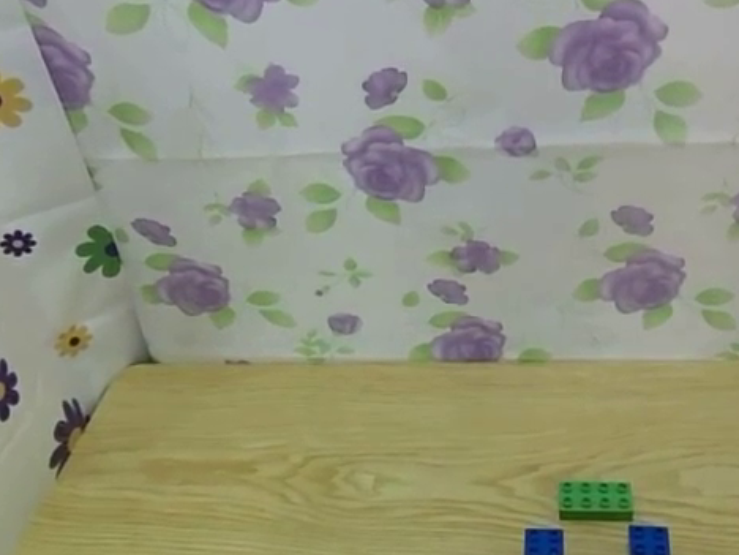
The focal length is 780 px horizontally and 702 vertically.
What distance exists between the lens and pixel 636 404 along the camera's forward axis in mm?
760

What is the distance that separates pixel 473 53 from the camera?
23.93 inches

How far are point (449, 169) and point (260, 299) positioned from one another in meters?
0.26

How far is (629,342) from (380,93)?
0.39m

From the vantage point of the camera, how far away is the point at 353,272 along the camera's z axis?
2.562 feet

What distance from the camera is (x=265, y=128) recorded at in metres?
0.67

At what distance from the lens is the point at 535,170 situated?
0.67m

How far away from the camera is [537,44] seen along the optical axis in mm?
595

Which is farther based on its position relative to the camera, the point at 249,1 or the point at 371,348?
the point at 371,348

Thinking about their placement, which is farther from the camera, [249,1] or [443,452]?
[443,452]

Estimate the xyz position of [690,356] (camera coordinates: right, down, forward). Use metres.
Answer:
(0.337, 0.092, 0.785)

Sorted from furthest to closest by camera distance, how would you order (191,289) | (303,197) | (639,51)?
1. (191,289)
2. (303,197)
3. (639,51)

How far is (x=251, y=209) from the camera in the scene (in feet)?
2.40

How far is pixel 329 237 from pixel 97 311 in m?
0.27

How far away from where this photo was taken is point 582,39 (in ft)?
1.94

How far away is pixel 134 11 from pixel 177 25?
0.104ft

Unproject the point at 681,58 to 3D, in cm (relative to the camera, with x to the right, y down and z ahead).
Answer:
(24.4, -19.0, 58.5)

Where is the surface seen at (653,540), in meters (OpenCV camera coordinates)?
(0.229, 0.235, 0.604)

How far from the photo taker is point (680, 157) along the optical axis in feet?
2.10

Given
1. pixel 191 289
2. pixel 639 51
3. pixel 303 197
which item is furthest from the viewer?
pixel 191 289

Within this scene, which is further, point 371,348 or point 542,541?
point 371,348

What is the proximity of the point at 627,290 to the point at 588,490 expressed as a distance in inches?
8.72

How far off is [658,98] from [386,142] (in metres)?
0.23
